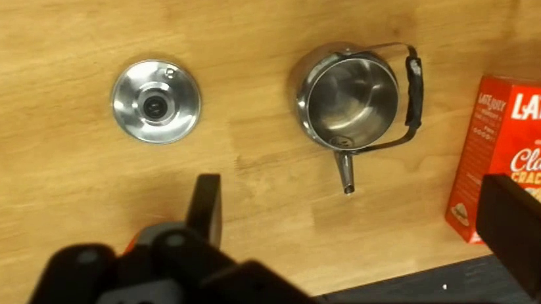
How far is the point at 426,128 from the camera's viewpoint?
0.588 meters

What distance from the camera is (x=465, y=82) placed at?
1.870ft

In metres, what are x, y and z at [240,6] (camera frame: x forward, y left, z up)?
(0.506, 0.031, 0.154)

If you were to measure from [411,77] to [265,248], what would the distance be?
11.09 inches

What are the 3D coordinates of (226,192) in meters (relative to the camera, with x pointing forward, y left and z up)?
(0.586, 0.054, -0.049)

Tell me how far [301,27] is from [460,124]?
23.3 cm

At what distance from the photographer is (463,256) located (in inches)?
26.20

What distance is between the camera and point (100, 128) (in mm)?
536

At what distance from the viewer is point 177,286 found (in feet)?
0.349

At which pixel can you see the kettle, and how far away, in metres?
(351, 103), 0.561 metres

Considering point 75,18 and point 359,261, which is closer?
point 75,18

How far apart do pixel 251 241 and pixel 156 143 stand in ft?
0.585

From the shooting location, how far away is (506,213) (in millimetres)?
146

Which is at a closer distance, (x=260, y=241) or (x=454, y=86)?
(x=454, y=86)

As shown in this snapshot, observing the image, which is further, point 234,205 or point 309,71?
point 234,205

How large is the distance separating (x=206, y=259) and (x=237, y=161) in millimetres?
467

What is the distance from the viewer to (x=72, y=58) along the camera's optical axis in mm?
503

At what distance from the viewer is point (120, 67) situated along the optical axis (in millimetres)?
513
